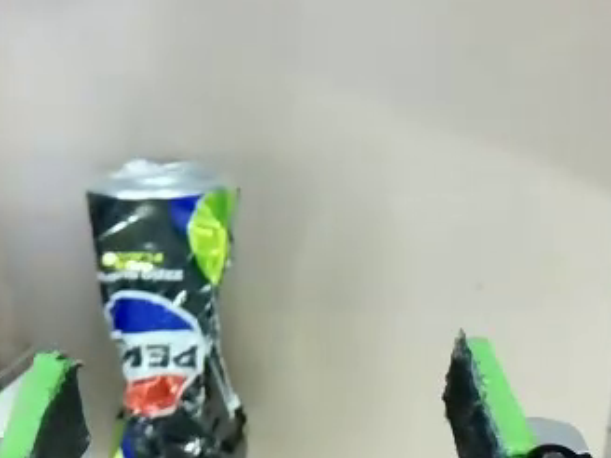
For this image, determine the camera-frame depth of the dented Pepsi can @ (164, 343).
0.236 metres

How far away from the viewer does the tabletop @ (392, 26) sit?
0.286 metres

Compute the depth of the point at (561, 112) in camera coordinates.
0.317 metres

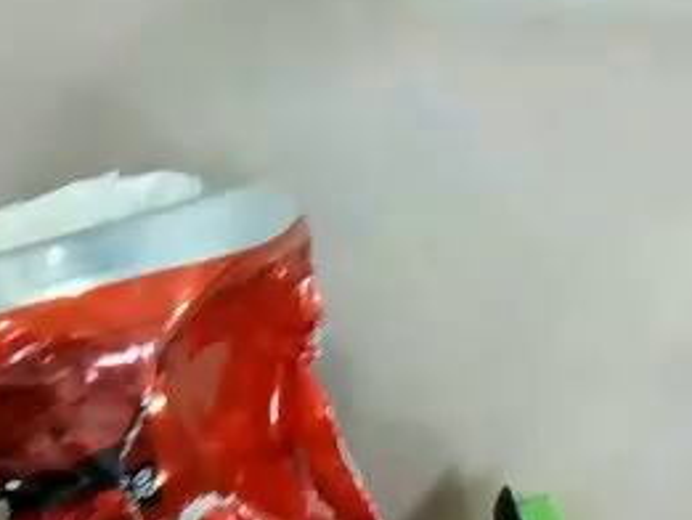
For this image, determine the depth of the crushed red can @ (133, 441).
0.103 metres

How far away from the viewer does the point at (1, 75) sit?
0.133 metres

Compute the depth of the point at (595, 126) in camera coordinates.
0.155 metres

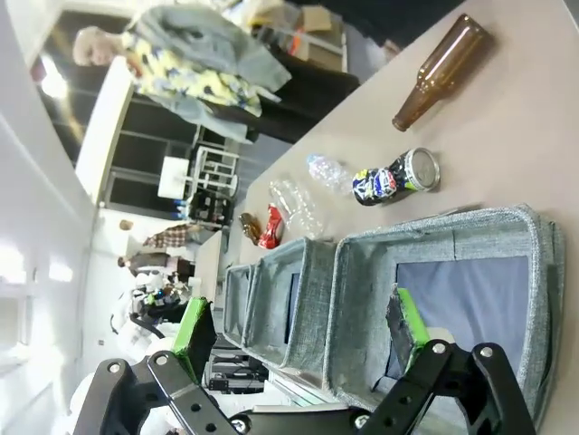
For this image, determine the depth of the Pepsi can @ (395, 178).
0.413 metres

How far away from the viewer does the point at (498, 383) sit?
0.078 metres

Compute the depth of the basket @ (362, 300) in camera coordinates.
0.455 metres

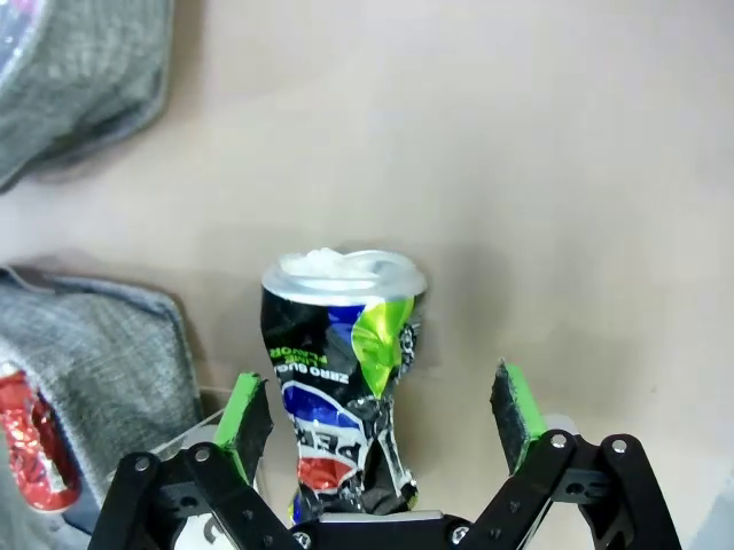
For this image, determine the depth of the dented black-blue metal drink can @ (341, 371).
0.132 metres

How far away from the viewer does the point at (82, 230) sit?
0.189 metres

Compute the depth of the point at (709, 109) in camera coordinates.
0.131 metres

